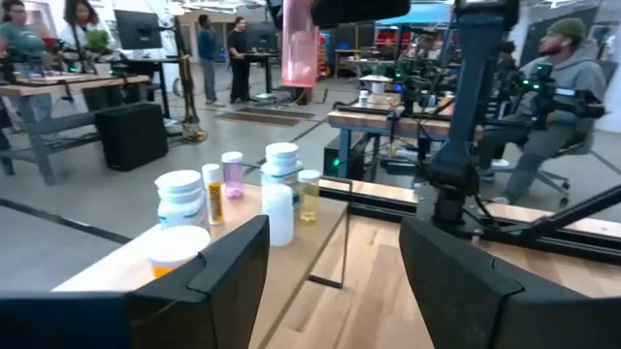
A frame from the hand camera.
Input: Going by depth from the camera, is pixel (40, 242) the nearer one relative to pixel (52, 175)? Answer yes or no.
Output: Yes
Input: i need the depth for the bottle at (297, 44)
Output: 0.6 feet
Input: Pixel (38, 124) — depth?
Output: 9.6 feet
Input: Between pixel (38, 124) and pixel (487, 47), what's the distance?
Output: 12.3 feet
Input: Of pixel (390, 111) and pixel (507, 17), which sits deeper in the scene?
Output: Pixel (390, 111)
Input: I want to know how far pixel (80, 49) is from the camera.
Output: 11.0 feet
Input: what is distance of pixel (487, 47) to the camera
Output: 1.6 feet
